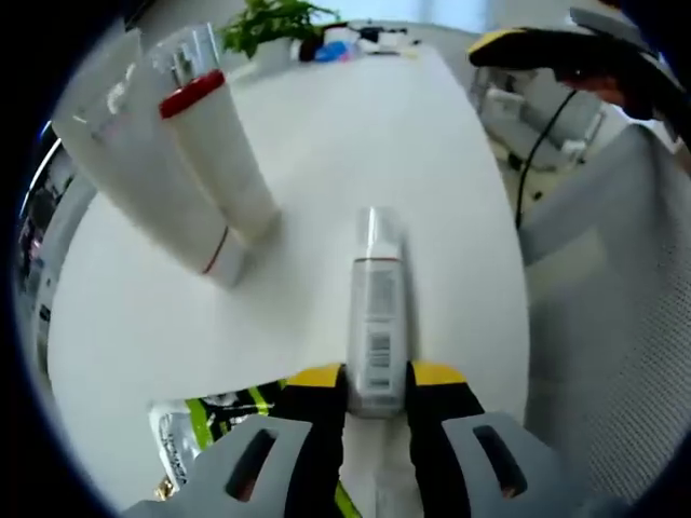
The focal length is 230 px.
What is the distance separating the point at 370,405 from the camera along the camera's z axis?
3.54 inches

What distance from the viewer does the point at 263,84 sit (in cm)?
42.3

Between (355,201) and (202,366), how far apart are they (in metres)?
0.18

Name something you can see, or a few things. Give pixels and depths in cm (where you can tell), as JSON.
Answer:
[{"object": "white table", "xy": [357, 119], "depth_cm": 25.9}, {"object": "white tube", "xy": [145, 178]}, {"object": "red collar", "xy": [193, 94]}, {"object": "silver bottle", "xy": [375, 297], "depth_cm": 11.5}, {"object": "sachet", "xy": [221, 408], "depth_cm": 10.5}, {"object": "potted plant", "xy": [269, 19]}]

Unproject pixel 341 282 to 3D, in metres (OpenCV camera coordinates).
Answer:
(-0.017, 0.011, 0.151)

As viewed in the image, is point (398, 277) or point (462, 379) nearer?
point (462, 379)

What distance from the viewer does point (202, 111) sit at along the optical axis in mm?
74

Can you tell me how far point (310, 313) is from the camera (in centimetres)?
14.1

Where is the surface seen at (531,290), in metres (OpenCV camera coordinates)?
(0.135, 0.021, 0.153)

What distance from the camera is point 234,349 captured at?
129mm

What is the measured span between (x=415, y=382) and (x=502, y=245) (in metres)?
0.13

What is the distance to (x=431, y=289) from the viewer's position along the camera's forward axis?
0.15m

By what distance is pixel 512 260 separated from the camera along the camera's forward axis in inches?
6.05

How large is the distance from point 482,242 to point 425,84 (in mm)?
394

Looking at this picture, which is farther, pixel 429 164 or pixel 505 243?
pixel 429 164

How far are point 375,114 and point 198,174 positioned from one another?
0.827 ft

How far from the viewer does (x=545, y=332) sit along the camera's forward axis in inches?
5.08

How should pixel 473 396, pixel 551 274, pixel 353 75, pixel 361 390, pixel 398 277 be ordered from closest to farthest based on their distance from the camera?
pixel 473 396 → pixel 361 390 → pixel 398 277 → pixel 551 274 → pixel 353 75
